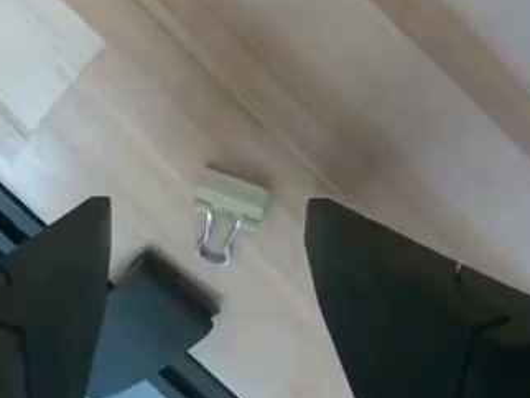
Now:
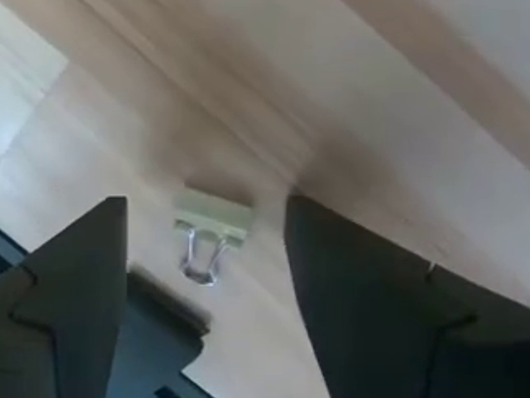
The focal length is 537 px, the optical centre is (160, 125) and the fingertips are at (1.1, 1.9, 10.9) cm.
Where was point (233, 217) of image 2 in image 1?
[250, 198]
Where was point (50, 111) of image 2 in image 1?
[82, 89]
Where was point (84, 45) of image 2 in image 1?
[120, 27]
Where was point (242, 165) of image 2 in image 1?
[261, 147]
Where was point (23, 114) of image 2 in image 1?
[57, 92]
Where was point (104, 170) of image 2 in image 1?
[128, 148]
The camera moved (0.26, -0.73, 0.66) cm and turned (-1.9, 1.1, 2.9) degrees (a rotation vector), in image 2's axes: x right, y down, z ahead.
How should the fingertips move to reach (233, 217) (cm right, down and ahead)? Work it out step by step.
Same point in image 1: (250, 198)
Lens distortion: small
Without the rotation = (250, 198) rotated by (1.9, -1.1, -2.9) degrees = (242, 175)
Parallax in y = 175 - 217 = -42 px
Pixels from centre = 175 - 125 = 50 px
Depth = (focal length · move down - pixels from centre · move ahead) / parallax = (537 · (-0.73) - 50 · 0.66) / (-42) = (-392.01 - 33) / (-42) = -425.01 / (-42) = 10.1 cm
Right of the camera = (x - centre x) · depth / focal length = (233 - 160) · 10.1 / 537 = 1.4 cm
Down from the camera = (y - centre y) · depth / focal length = (217 - 125) · 10.1 / 537 = 1.7 cm
Offset = (right, down, depth) - fingertips = (1.4, 1.7, 10.1) - (1.1, 1.9, 10.9) = (0.3, -0.2, -0.8) cm
Is that point where the fingertips would close? yes
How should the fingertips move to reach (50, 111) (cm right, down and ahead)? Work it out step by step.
Same point in image 1: (82, 89)
Lens distortion: small
Without the rotation = (82, 89) rotated by (1.9, -1.1, -2.9) degrees = (69, 75)
Parallax in y = 75 - 111 = -36 px
Pixels from centre = 75 - 125 = -50 px
Depth = (focal length · move down - pixels from centre · move ahead) / parallax = (537 · (-0.73) - (-50) · 0.66) / (-36) = (-392.01 - (-33)) / (-36) = -359.01 / (-36) = 10.0 cm
Right of the camera = (x - centre x) · depth / focal length = (50 - 160) · 10.0 / 537 = -2.0 cm
Down from the camera = (y - centre y) · depth / focal length = (111 - 125) · 10.0 / 537 = -0.3 cm
Offset = (right, down, depth) - fingertips = (-2.0, -0.3, 10.0) - (1.1, 1.9, 10.9) = (-3.1, -2.2, -0.9) cm
Is that point where the fingertips would close? no
